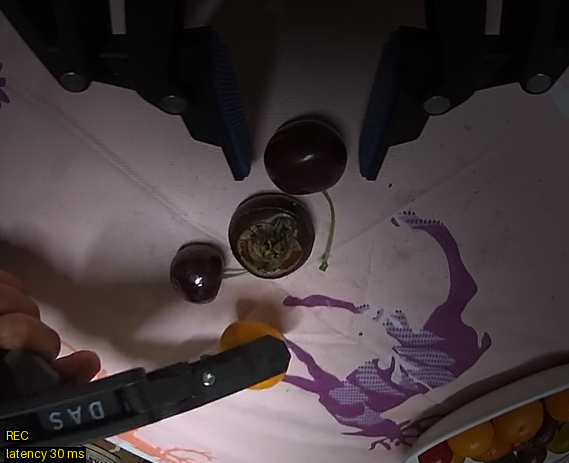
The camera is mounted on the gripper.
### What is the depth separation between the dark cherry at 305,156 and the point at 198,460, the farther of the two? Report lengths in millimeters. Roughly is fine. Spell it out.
two hundred thirty-two millimetres

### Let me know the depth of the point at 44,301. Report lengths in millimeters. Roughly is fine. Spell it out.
two hundred thirteen millimetres

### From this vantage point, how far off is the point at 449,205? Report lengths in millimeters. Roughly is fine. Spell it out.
one hundred forty-one millimetres

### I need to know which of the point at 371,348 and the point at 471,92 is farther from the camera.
the point at 371,348

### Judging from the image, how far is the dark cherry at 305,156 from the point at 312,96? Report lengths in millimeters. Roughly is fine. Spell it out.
twenty-six millimetres

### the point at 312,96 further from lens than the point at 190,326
no

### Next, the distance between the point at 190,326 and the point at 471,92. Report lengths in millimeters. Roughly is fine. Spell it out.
one hundred ninety-four millimetres

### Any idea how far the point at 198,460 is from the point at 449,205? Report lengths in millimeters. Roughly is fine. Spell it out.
four hundred millimetres

